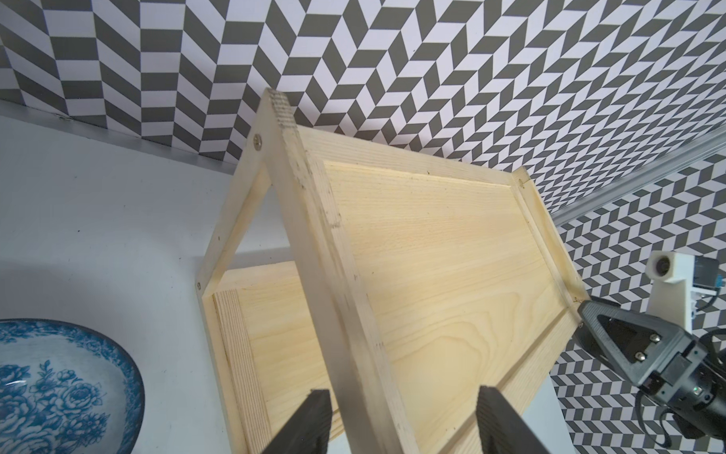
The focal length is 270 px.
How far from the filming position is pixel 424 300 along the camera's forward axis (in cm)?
16.0

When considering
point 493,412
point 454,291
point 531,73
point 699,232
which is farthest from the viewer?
point 699,232

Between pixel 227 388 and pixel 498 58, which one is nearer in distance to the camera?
pixel 227 388

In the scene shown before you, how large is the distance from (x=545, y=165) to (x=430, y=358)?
1.660 feet

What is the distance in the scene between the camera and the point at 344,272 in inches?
4.14

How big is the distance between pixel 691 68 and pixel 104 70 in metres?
0.70

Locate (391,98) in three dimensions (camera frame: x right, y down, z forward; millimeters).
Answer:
(39, -145, 332)

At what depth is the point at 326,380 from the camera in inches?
11.59

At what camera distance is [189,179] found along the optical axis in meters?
0.33

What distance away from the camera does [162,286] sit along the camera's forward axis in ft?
0.88

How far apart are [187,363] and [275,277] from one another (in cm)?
10.3

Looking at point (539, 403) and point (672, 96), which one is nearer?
point (672, 96)

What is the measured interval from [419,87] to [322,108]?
11.9 centimetres

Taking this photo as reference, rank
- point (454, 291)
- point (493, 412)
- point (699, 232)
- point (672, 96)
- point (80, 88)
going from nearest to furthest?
point (493, 412), point (454, 291), point (80, 88), point (672, 96), point (699, 232)

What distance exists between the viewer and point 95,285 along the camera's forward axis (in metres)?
0.24

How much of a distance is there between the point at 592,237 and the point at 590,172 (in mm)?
189

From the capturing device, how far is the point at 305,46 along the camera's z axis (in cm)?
27.1

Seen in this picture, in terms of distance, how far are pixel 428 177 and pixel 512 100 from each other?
0.25m

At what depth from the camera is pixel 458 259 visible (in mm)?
196

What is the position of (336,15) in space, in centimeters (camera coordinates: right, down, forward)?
(-2.1, -17.5, 25.3)

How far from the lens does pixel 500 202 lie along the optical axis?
0.28m

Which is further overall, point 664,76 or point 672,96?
point 672,96

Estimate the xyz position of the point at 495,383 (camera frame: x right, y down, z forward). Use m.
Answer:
(0.087, 0.096, 0.161)
